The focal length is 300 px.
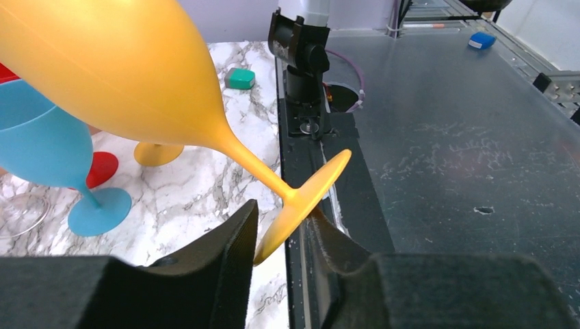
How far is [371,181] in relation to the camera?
0.41m

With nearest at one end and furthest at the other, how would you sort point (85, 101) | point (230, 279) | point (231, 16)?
point (230, 279) < point (85, 101) < point (231, 16)

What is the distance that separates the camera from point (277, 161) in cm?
44.2

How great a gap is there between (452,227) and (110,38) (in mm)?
389

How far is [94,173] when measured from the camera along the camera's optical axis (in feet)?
1.37

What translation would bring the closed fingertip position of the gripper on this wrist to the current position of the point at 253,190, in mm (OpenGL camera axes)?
(-47, -11, -256)

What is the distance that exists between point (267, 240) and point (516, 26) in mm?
3252

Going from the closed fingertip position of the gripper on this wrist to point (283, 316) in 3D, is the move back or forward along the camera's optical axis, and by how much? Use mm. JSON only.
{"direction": "forward", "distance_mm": 147}

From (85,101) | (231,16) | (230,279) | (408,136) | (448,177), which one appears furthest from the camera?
(231,16)

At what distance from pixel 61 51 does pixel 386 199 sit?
0.36m

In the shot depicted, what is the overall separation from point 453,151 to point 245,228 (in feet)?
1.45

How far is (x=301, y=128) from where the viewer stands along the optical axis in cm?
48.0

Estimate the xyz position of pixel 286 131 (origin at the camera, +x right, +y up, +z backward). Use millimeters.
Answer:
(-10, 59, -486)

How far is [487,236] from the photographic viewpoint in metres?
0.36

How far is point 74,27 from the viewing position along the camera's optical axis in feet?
0.36

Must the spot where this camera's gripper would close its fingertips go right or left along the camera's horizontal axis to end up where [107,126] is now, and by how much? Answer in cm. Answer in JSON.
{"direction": "left", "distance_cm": 7.7}

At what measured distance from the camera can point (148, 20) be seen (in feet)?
0.39

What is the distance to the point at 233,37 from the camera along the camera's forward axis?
747 millimetres

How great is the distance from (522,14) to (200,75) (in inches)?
126.86

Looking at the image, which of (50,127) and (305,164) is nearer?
(50,127)

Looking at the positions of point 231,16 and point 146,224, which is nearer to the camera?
point 146,224

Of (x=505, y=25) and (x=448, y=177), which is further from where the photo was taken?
(x=505, y=25)

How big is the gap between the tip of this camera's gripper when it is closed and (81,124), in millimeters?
252

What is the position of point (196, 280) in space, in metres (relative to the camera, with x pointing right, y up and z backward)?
(-0.017, -0.020, -0.052)

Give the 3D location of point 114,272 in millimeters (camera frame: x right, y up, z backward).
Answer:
(-20, -12, -33)

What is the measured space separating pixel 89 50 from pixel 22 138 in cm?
19.7

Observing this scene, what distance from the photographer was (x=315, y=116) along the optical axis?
49.6cm
